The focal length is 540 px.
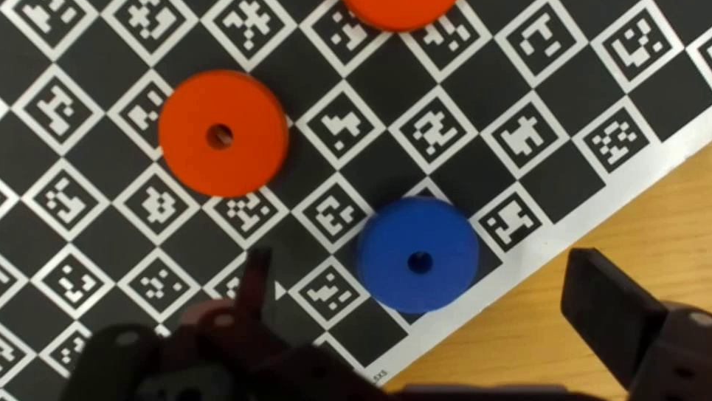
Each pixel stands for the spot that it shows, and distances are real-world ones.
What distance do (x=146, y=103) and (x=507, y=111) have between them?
108 mm

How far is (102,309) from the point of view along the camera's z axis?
17.7 centimetres

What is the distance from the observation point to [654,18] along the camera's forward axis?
6.33 inches

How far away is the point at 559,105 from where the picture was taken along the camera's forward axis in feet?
0.547

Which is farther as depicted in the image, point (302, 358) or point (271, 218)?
point (271, 218)

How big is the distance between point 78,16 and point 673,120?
0.584 feet

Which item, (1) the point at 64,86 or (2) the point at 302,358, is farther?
(1) the point at 64,86

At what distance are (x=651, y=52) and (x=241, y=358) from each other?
0.473ft

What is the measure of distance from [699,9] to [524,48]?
0.164ft

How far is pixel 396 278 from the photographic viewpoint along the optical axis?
169mm

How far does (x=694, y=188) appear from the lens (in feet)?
0.604

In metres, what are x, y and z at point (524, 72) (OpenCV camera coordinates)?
(0.049, -0.038, 0.163)

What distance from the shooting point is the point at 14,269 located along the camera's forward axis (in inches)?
6.69

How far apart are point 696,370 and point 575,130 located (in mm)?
89

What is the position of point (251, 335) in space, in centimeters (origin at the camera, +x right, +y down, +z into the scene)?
(-2.1, 2.7, 10.8)

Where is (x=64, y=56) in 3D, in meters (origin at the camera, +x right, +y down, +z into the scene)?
(-0.084, -0.042, 0.151)

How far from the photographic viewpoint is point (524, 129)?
0.168 metres

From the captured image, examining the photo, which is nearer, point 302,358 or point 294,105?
point 302,358

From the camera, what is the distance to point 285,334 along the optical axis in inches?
7.27

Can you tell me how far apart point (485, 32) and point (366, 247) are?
7.2 centimetres

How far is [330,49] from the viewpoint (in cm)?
15.6
